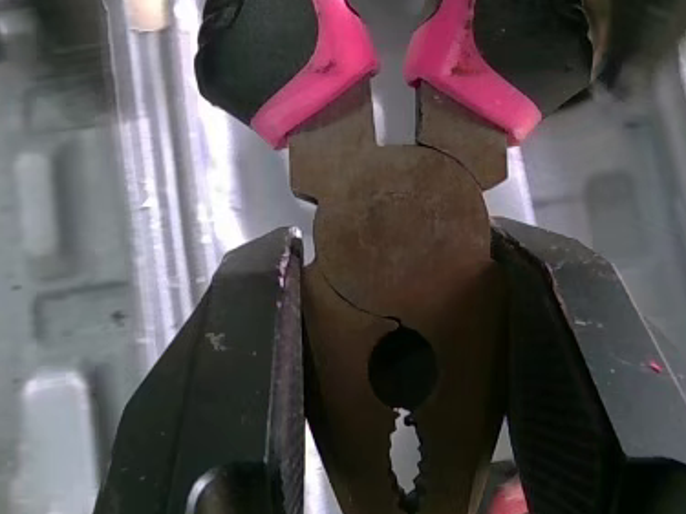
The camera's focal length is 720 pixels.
Depth of point x=83, y=328 from the viewer (cm)? A rough figure will do. Approximately 17 centimeters
Depth of the pliers at x=394, y=264 from the viewer (cm)? A rough figure will do. Approximately 9 centimeters
Depth of point x=527, y=216 from the viewer (cm)? A rough figure will do. Approximately 16 centimeters
